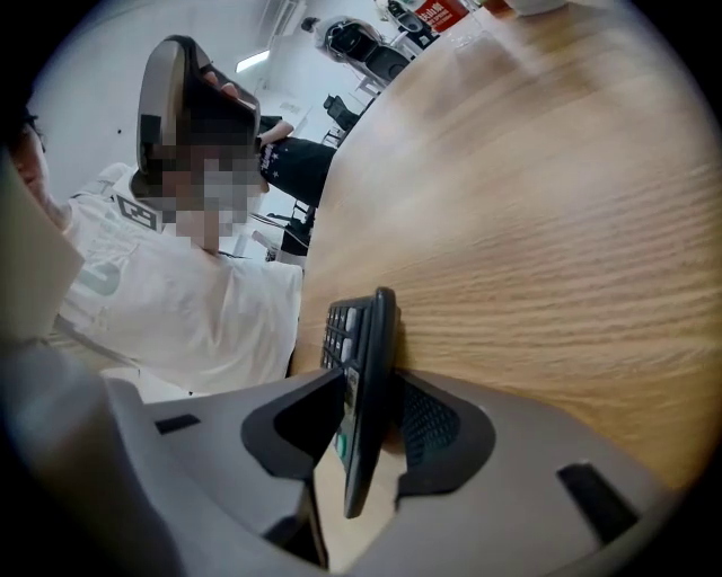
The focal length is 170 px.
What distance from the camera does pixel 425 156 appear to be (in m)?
0.118

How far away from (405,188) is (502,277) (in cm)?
11.2

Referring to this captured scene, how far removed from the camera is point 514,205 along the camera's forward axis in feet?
0.192

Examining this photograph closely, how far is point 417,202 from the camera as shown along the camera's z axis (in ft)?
0.389

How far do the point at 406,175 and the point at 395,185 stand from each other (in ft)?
0.052

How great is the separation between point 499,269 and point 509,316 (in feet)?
0.068

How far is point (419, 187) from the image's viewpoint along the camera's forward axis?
0.120 metres

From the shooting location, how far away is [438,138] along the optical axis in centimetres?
10.8

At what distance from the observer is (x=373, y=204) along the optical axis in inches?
7.08

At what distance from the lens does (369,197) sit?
194 millimetres

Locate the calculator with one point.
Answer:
[378, 328]

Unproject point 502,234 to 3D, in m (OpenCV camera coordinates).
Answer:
(0.063, -0.024, 0.064)

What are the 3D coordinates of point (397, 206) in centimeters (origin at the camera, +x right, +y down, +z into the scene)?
(2.9, -7.1, 14.0)

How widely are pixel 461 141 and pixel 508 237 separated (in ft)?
0.270

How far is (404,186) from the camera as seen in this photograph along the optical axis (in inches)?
5.37
